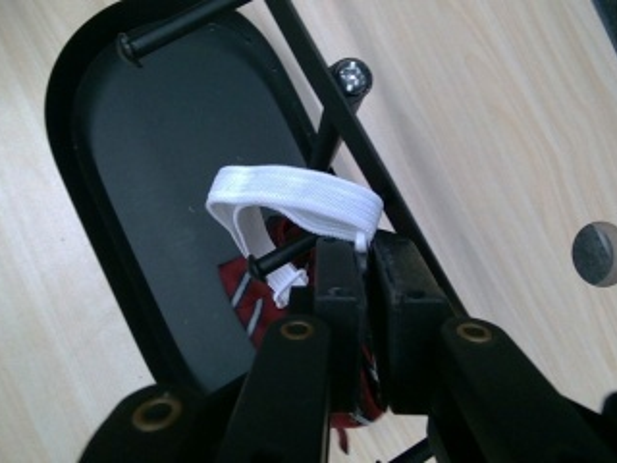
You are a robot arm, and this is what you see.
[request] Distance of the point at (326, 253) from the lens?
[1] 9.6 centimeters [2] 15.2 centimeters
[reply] 1
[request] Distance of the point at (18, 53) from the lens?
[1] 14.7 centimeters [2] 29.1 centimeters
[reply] 2
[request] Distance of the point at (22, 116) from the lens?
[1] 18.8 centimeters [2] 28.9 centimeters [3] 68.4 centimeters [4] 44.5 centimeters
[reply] 2
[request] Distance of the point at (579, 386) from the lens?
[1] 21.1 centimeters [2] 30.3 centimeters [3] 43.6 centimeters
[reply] 2
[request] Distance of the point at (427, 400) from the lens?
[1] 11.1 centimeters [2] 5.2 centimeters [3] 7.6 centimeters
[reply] 3
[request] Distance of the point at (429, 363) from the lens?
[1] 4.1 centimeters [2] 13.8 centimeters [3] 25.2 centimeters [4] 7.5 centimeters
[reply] 4
